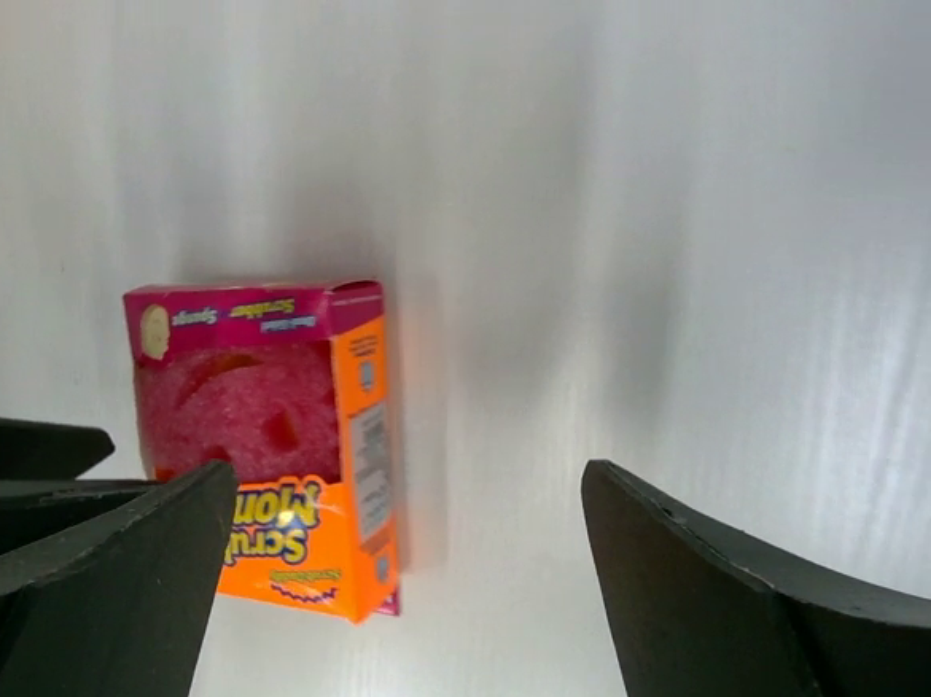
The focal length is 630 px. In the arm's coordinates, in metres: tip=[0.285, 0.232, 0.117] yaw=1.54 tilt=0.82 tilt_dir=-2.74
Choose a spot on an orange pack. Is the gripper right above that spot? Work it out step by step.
Orange pack: at (260, 377)
Spot straight below the gripper: (517, 403)
Gap right in the image ≈ -0.090 m
Gap up in the image ≈ 0.010 m
Image right, in the arm's axes = (cos(yaw), sin(yaw)) = (cos(1.54), sin(1.54)) = (0.031, 1.000)
Image up, in the arm's axes = (-sin(yaw), cos(yaw)) = (-1.000, 0.031)
Move = gap right × image right + gap up × image up = -0.090 × (0.031, 1.000) + 0.010 × (-1.000, 0.031) = (-0.013, -0.090) m
New position = tip + move = (0.285, 0.232) + (-0.013, -0.090) = (0.272, 0.142) m
Length of the move = √((-0.013)² + (-0.090)²) = 0.091 m
Lined up (within 0.02 m)? 0.091 ≥ 0.02, so no
